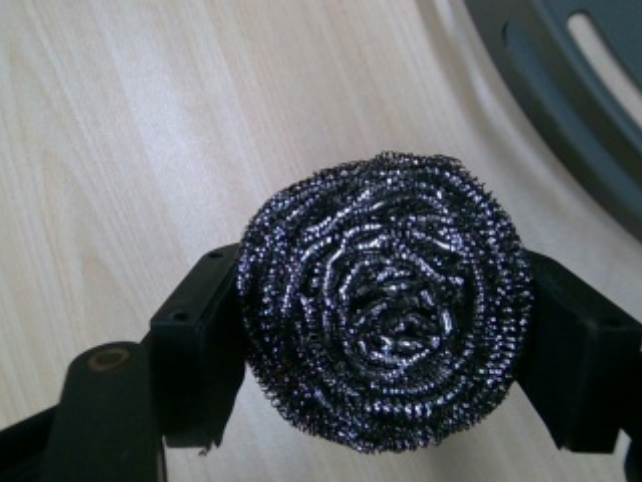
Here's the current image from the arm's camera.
| viewer distance to the surface at x=41, y=121 | 171 mm |
| the surface at x=372, y=185 camera depth | 65 mm |
| the surface at x=584, y=398 depth (from camera) | 63 mm |
| the surface at x=205, y=91 depth (from camera) | 162 mm |
